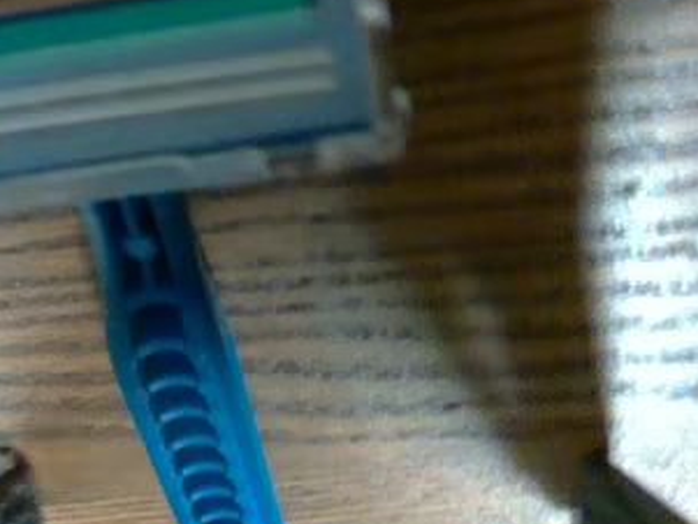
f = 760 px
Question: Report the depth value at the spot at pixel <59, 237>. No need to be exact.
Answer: Around 3 inches.

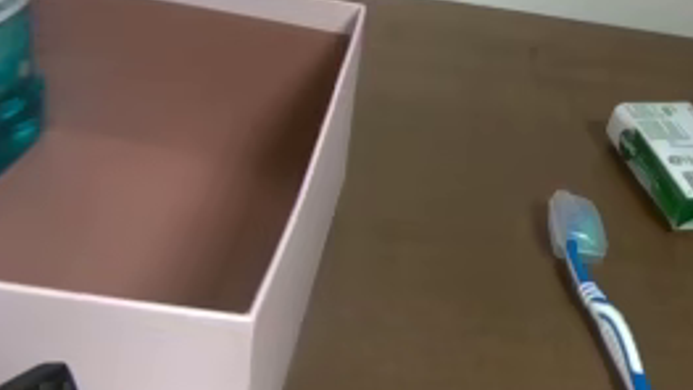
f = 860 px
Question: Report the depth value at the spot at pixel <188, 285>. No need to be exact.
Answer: Around 14 inches.

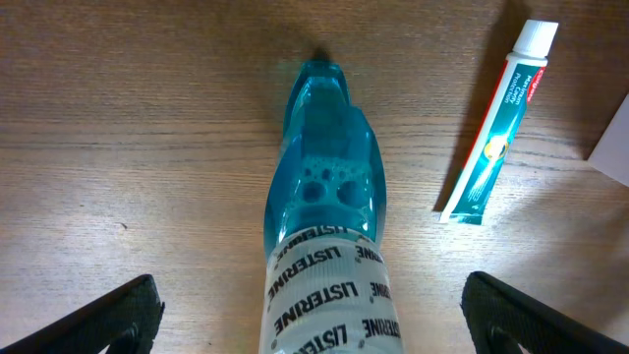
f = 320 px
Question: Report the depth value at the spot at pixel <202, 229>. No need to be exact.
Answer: Around 10 inches.

